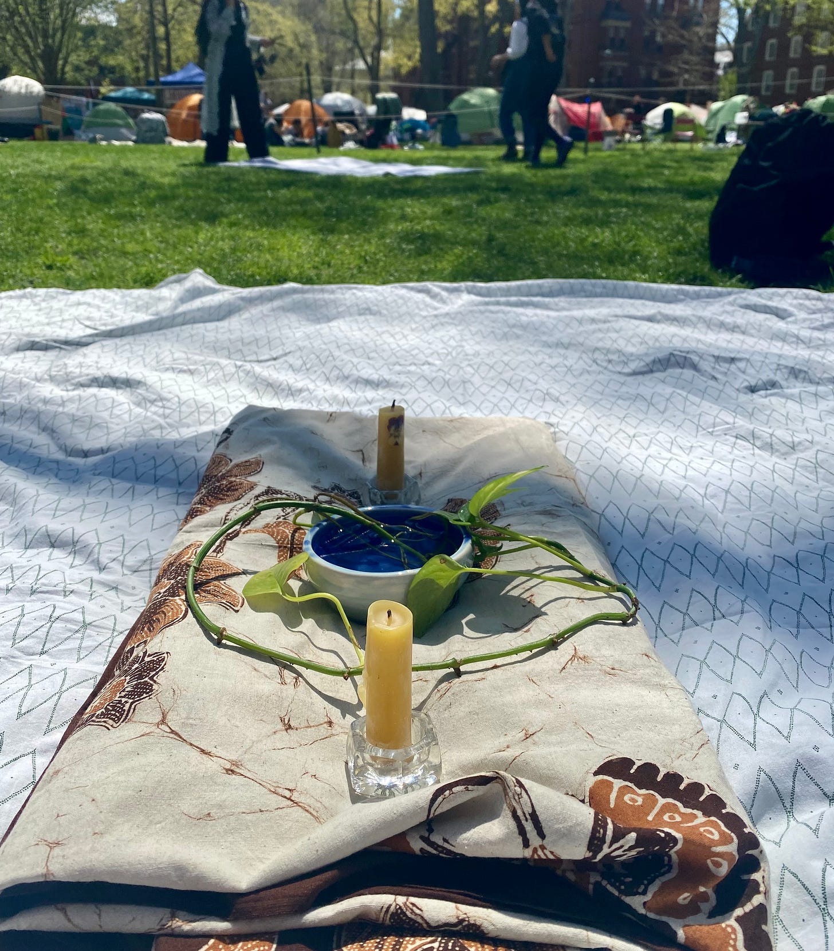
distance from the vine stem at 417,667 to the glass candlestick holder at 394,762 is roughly 9.5 cm
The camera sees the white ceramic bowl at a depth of 98.5 cm.
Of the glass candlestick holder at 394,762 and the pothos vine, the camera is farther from the pothos vine.
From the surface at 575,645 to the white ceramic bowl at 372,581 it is 15.3 cm.
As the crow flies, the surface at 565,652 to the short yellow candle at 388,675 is 17.5 cm.
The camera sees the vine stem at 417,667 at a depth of 92.6 cm.
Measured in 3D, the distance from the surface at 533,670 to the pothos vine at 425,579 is 10.2 cm.
